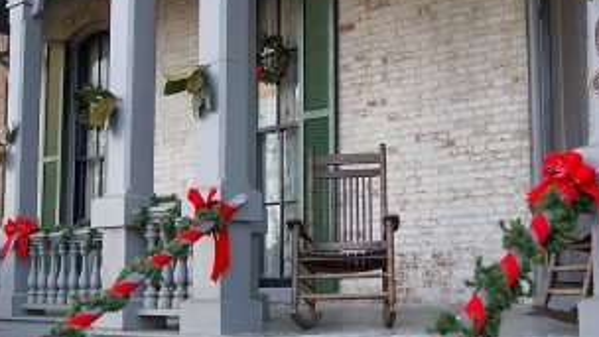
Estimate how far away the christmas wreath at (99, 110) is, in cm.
568.8
